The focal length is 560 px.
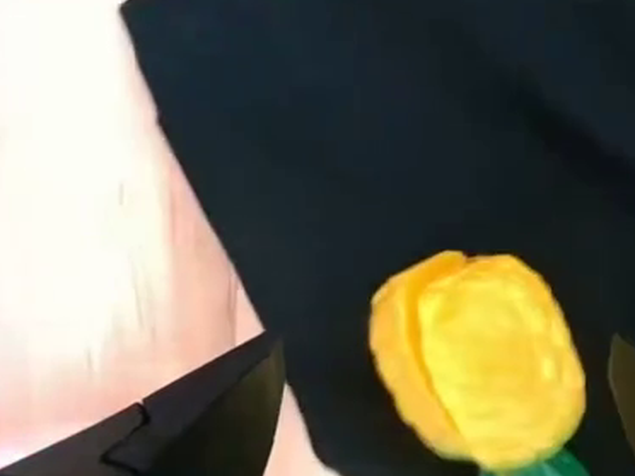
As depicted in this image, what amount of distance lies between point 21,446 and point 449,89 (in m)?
0.192

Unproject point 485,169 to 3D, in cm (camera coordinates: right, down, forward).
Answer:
(5.1, -2.1, 16.5)

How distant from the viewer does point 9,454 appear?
211 millimetres

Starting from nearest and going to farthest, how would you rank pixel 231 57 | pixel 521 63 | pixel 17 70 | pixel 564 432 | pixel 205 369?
pixel 205 369 → pixel 564 432 → pixel 521 63 → pixel 231 57 → pixel 17 70

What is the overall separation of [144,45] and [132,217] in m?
0.057

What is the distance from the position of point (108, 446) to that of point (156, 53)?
15.5cm

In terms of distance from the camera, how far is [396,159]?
172mm

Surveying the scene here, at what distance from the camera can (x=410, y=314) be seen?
0.140 meters

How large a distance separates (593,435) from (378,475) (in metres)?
0.069

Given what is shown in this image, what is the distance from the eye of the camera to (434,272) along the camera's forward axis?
0.478 ft

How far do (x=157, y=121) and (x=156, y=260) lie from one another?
0.151ft

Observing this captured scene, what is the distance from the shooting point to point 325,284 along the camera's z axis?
0.178 meters

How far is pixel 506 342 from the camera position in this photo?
133 millimetres

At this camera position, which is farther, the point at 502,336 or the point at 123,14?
the point at 123,14

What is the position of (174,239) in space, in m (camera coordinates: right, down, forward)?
(-0.047, 0.001, 0.196)

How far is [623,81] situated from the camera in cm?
15.3

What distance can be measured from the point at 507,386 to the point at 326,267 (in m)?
0.069

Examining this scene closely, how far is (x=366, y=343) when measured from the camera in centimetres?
17.4

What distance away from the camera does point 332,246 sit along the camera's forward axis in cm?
17.7

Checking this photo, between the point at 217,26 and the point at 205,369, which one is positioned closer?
the point at 205,369

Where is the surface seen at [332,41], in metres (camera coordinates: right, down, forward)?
(0.005, -0.061, 0.177)

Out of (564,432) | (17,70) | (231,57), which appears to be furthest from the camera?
(17,70)
